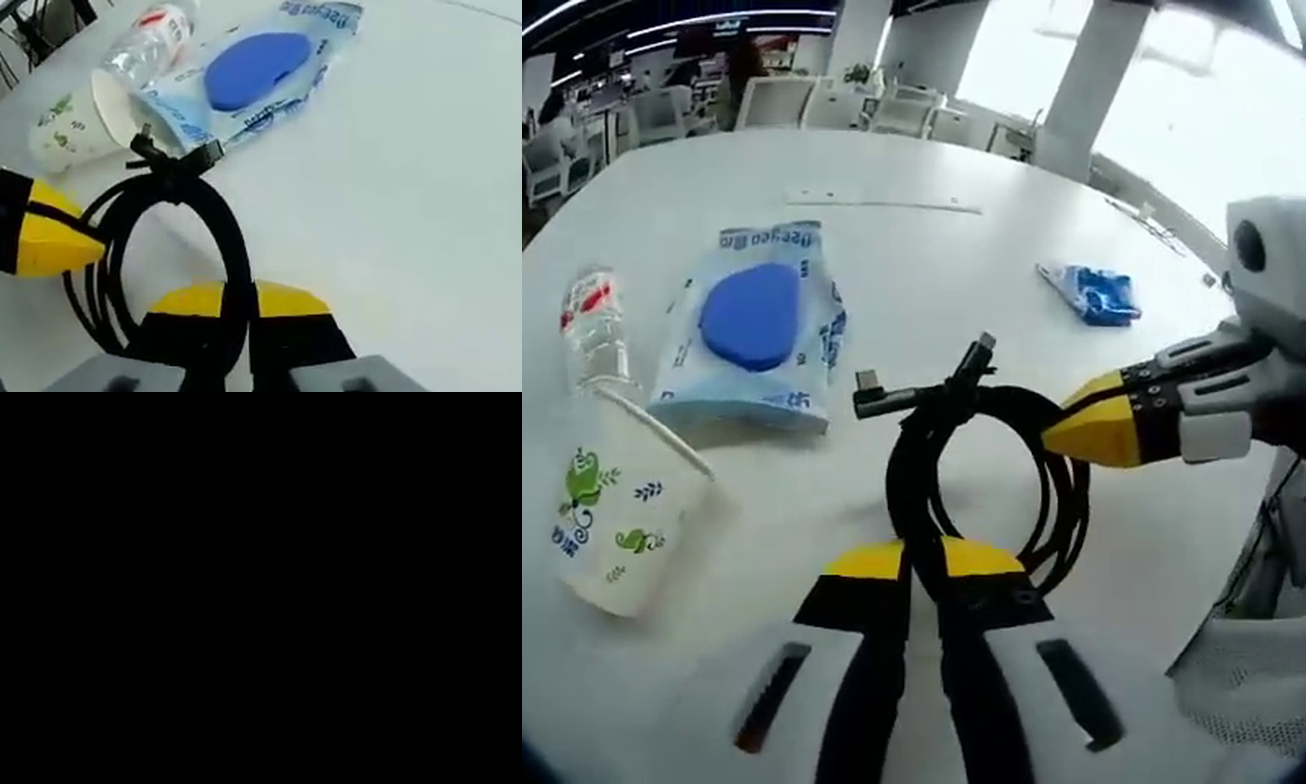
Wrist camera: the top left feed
[request] What distance is the spot at pixel (60, 356) from the camera at (inches)? Leave out the unit.
[reply] 6.5
[request] What distance is the spot at pixel (494, 146) from the camera at (inches)? Leave out the unit.
[reply] 7.2
[request] What distance is the spot at pixel (333, 86) from the camera at (inches)? Leave out the unit.
[reply] 9.6
